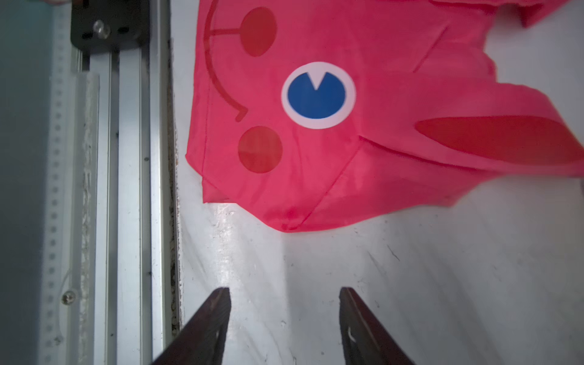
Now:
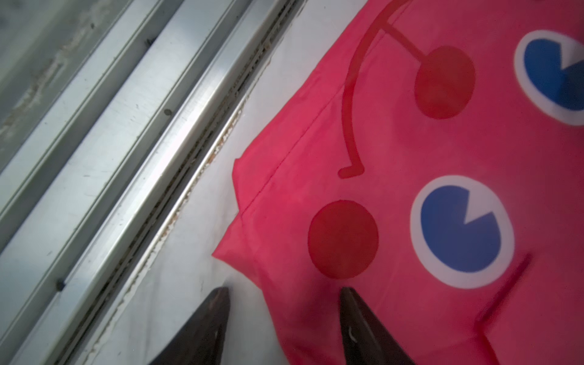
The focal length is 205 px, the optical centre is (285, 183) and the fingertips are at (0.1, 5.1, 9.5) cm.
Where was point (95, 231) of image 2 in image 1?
[148, 233]
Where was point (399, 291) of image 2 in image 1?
[305, 150]
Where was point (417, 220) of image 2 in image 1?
[290, 109]
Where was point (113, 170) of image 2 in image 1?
[138, 201]
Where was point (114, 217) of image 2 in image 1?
[152, 221]
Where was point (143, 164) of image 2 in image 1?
[149, 188]
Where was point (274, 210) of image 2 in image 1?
[217, 162]
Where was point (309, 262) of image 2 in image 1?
[249, 172]
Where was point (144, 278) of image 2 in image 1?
[181, 238]
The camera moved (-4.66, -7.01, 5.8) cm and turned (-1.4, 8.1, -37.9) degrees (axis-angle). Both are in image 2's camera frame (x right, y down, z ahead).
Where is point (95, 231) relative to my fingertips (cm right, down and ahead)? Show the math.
Match in image 1: (148, 233)
Lens distortion: small
Corrected for the turn = (148, 233) rotated by (1.4, -8.1, 37.9) degrees = (103, 118)
Parallax in y = 118 − 231 = -113 px
Pixels from centre = 118 − 183 = -65 px
Depth = (focal length × move down − pixels from centre × move ahead) / parallax = (205 × (-7.01) − (-65) × 5.8) / (-113) = (-1437.05 − (-377)) / (-113) = -1060.05 / (-113) = 9.4 cm
Right of the camera = (x − centre x) × depth / focal length = (95 − 285) × 9.4 / 205 = -8.7 cm
Down from the camera = (y − centre y) × depth / focal length = (231 − 183) × 9.4 / 205 = 2.2 cm
From the fingertips = (right, down, depth) − fingertips = (-8.7, 2.2, 9.4) − (0.1, 5.1, 9.5) = (-8.8, -2.9, -0.1) cm
If I closed now, would that point be between the fingertips? no
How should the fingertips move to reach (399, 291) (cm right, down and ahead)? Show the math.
Match in image 1: (305, 150)
Lens distortion: small
Corrected for the turn = (305, 150) rotated by (1.4, -8.1, 37.9) degrees = (296, 156)
Parallax in y = 156 − 291 = -135 px
Pixels from centre = 156 − 183 = -27 px
Depth = (focal length × move down − pixels from centre × move ahead) / parallax = (205 × (-7.01) − (-27) × 5.8) / (-135) = (-1437.05 − (-156.6)) / (-135) = -1280.45 / (-135) = 9.5 cm
Right of the camera ≈ 5.3 cm
Down from the camera ≈ 4.7 cm
From the fingertips = (right, down, depth) − fingertips = (5.3, 4.7, 9.5) − (0.1, 5.1, 9.5) = (5.2, -0.4, 0.0) cm
If I closed now, would that point be between the fingertips? no
